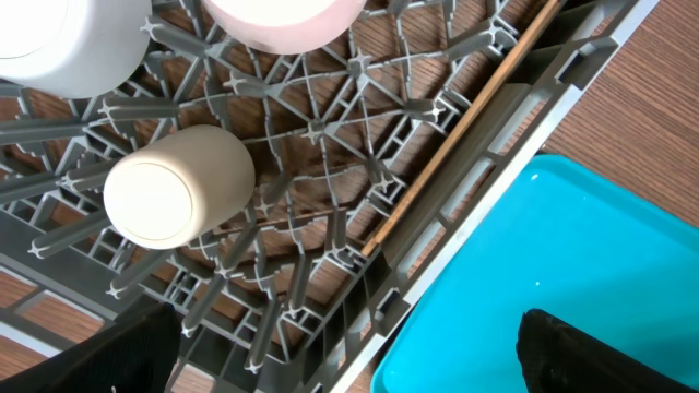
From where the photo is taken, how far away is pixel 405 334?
34.7cm

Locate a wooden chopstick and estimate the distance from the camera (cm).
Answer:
(459, 131), 27.3 cm

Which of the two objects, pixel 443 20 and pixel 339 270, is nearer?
pixel 443 20

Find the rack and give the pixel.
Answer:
(437, 238)

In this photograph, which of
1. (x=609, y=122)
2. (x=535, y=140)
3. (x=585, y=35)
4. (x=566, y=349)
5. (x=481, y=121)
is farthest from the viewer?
(x=609, y=122)

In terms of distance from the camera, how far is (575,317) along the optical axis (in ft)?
1.137

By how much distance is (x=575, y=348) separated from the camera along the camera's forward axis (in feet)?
0.238

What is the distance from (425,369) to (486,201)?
0.745 ft

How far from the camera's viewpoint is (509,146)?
0.255m

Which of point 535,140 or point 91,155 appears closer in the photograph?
point 535,140

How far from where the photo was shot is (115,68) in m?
0.224

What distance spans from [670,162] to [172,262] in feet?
1.473

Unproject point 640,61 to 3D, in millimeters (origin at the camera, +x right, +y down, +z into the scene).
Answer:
(240, -113, 290)

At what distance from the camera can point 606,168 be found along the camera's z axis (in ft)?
1.024

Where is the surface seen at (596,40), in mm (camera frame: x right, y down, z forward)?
(139, -88, 198)

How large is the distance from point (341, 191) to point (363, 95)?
0.265ft

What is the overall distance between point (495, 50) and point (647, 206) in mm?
195

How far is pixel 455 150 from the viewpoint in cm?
27.6

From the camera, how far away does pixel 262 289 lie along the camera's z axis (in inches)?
12.16
